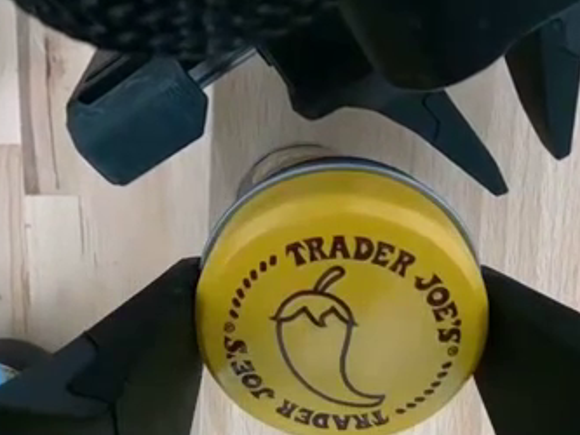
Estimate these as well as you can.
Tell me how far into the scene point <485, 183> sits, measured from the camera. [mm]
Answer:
169
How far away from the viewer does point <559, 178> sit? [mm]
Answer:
208
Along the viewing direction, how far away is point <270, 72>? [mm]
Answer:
196
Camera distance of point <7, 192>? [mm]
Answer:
345
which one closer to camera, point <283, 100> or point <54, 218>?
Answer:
point <283, 100>
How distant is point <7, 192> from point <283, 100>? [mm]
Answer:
228
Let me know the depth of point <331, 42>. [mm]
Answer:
123
